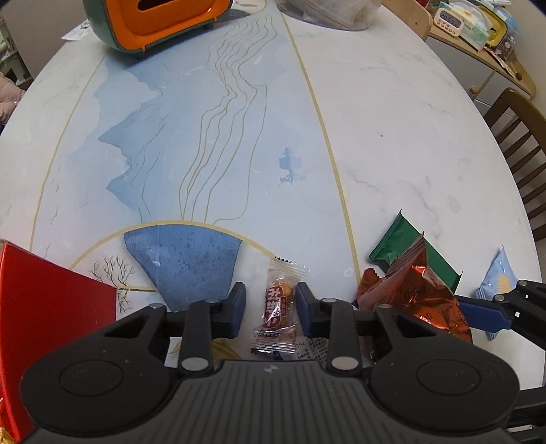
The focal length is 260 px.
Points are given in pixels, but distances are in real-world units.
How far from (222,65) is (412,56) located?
326 millimetres

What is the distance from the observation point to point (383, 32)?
0.341 meters

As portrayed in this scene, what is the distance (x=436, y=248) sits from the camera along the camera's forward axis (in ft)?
0.625

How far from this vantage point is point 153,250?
6.76 inches

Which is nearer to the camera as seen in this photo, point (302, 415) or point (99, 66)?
point (302, 415)

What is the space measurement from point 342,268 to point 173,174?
15.1 centimetres

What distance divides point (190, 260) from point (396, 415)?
0.516 ft

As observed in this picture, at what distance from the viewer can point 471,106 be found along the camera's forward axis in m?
0.287

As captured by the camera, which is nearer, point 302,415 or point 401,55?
point 302,415

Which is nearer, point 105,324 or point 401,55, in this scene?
point 105,324

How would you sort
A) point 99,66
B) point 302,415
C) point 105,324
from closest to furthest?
point 302,415 → point 105,324 → point 99,66

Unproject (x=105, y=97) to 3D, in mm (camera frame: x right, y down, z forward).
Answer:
(-194, -153, 226)

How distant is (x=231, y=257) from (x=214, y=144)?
10.0 centimetres

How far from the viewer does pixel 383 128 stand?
23.4cm

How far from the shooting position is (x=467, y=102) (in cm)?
28.9

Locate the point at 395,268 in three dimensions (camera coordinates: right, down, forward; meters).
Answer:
(0.063, 0.021, 0.118)

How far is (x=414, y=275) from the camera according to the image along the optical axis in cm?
10.1

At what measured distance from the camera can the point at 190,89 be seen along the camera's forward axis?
23.3 cm

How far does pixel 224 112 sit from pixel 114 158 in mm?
113

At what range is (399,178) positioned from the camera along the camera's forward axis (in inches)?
8.37

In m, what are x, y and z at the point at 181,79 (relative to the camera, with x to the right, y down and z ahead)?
(-0.100, -0.166, 0.240)

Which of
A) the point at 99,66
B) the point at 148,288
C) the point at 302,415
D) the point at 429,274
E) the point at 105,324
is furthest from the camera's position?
the point at 99,66

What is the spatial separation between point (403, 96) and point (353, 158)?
15.0cm
